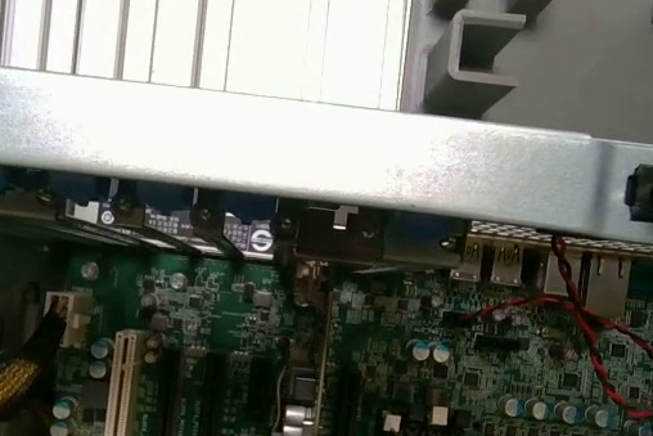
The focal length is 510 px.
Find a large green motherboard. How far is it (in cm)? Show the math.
Position in the image: (483, 422)
Endpoints: (76, 408), (650, 429)
Apparent span = √((650 − 76)² + (429 − 408)²) = 574 px
Real span ≈ 26.3 cm
Distance = focal length × real span / apparent span = 510 × 26.3 / 574 = 23.4 cm
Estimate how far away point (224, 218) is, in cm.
12.7
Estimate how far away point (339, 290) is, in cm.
23.6
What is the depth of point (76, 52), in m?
0.25
